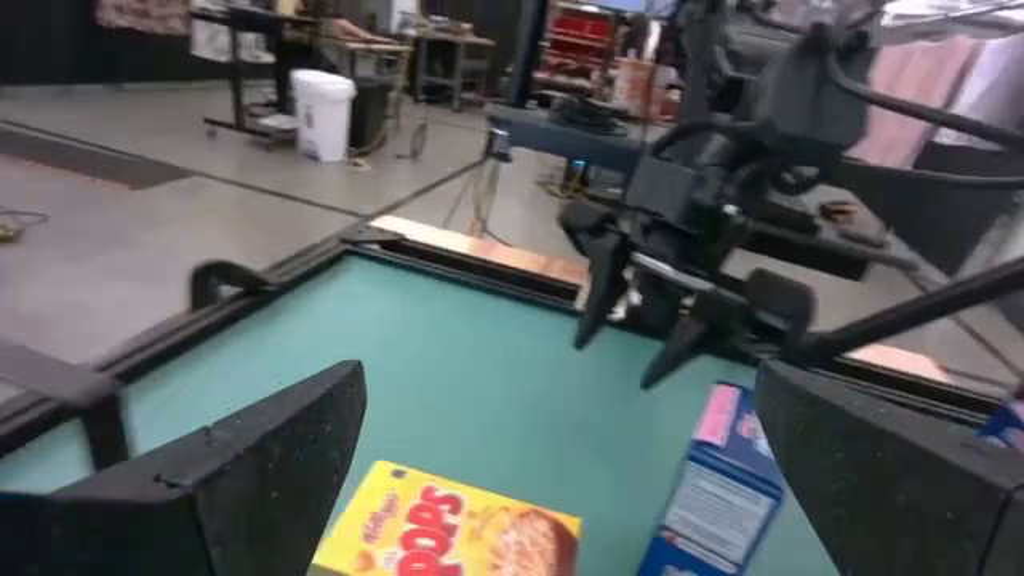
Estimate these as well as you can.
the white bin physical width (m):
0.4
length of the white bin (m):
0.7
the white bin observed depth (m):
4.0
